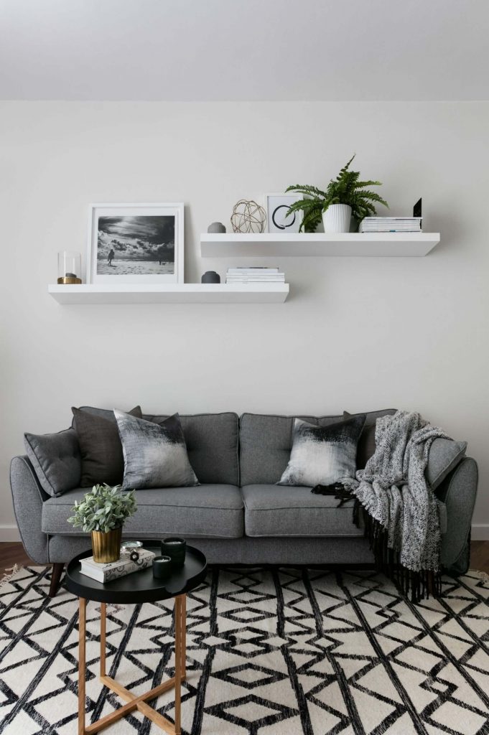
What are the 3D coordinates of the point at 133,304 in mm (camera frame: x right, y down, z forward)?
(-754, -425, 3666)

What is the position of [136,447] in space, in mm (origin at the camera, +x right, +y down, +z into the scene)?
(-602, 444, 3004)

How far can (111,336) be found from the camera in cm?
366

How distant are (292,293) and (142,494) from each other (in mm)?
1681

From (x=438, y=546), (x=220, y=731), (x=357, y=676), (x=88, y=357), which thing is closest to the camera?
(x=220, y=731)

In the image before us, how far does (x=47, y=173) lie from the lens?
12.0 feet

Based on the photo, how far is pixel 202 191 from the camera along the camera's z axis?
368cm

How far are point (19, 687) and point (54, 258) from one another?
2.63m

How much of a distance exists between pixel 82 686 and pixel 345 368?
2.54m

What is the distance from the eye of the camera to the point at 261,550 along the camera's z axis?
2729mm

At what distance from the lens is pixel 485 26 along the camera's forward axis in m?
2.87

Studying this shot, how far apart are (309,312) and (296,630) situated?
6.68 ft

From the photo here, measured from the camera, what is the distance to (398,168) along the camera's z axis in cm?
369

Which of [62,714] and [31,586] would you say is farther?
[31,586]

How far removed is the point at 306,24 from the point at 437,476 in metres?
2.44

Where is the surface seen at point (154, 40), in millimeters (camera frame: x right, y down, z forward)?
(-495, -1804, 2986)

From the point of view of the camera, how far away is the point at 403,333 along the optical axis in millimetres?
3668

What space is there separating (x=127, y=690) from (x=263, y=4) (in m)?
3.04

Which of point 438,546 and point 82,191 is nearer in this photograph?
point 438,546

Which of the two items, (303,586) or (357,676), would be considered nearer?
(357,676)

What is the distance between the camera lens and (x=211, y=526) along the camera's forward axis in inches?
105

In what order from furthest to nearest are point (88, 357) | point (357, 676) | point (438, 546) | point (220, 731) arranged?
1. point (88, 357)
2. point (438, 546)
3. point (357, 676)
4. point (220, 731)

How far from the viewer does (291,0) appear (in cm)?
265
